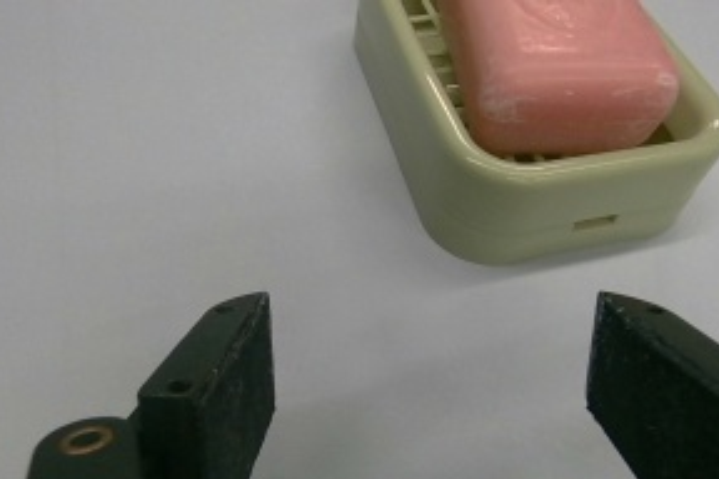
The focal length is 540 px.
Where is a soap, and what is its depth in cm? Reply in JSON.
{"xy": [562, 76], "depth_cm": 13.6}
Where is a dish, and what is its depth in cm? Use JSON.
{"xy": [542, 208], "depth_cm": 14.1}
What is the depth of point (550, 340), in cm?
14.7
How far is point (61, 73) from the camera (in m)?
0.190
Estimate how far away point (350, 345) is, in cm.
14.3
